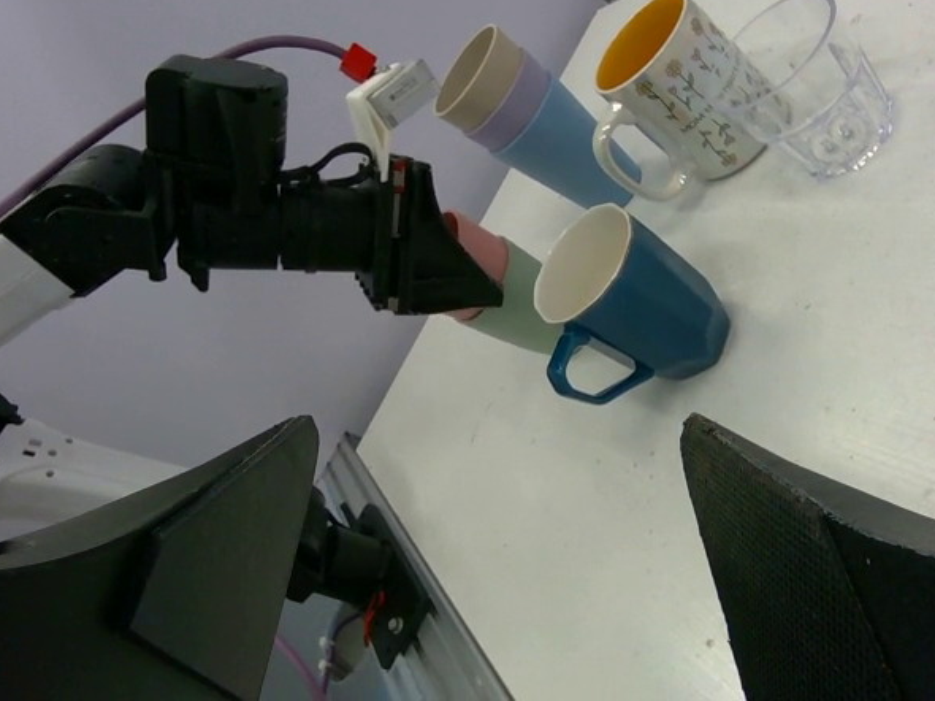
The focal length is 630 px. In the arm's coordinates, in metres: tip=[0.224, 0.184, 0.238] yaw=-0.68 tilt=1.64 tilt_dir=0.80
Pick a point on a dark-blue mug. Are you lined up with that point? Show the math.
Dark-blue mug: pixel (622, 292)
Going straight down, the gripper lands at: (931, 633)
Offset right in the picture ≈ -0.041 m
Offset up in the picture ≈ 0.170 m
Picture right, in the arm's axes = (cos(yaw), sin(yaw)) = (cos(-0.68), sin(-0.68)) = (0.778, -0.629)
Picture up, in the arm's axes = (-sin(yaw), cos(yaw)) = (0.629, 0.778)
Move = offset right × picture right + offset up × picture up = -0.041 × (0.778, -0.629) + 0.170 × (0.629, 0.778) = (0.075, 0.158) m
Target = tip + move = (0.224, 0.184) + (0.075, 0.158) = (0.299, 0.342) m
Length of the move = √(0.075² + 0.158²) = 0.175 m
Lined up (within 0.02 m)? 0.175 ≥ 0.02, so no
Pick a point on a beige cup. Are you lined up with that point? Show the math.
Beige cup: pixel (480, 78)
Going straight down, the gripper lands at: (931, 633)
Offset right in the picture ≈ -0.070 m
Offset up in the picture ≈ 0.390 m
Picture right, in the arm's axes = (cos(yaw), sin(yaw)) = (cos(-0.68), sin(-0.68)) = (0.778, -0.629)
Picture up, in the arm's axes = (-sin(yaw), cos(yaw)) = (0.629, 0.778)
Move = offset right × picture right + offset up × picture up = -0.070 × (0.778, -0.629) + 0.390 × (0.629, 0.778) = (0.191, 0.347) m
Target = tip + move = (0.224, 0.184) + (0.191, 0.347) = (0.415, 0.531) m
Length of the move = √(0.191² + 0.347²) = 0.396 m
Lined up (within 0.02 m)? 0.396 ≥ 0.02, so no
